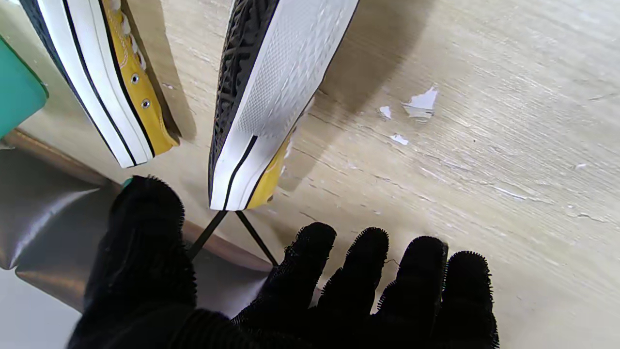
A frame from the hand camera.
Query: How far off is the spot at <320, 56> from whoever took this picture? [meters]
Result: 0.103 meters
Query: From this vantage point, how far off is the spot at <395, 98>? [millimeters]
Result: 165 millimeters
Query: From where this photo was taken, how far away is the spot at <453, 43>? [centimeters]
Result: 13.2 centimeters
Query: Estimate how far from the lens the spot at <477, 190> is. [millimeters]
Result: 191 millimeters
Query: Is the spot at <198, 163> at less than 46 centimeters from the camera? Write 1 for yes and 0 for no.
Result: 1
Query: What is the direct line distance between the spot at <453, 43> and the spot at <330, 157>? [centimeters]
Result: 11.9 centimeters
